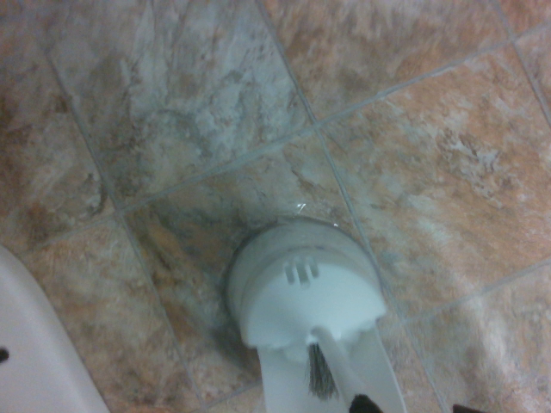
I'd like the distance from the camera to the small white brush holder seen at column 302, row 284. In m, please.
Around 0.303 m.

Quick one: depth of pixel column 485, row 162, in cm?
It's about 47.4 cm away.

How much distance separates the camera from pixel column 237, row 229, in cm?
It's about 47.5 cm away.

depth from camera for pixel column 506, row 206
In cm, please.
Around 47.3 cm.

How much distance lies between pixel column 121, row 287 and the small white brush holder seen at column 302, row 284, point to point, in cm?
They're about 23.4 cm apart.

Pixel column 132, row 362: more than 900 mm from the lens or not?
No.

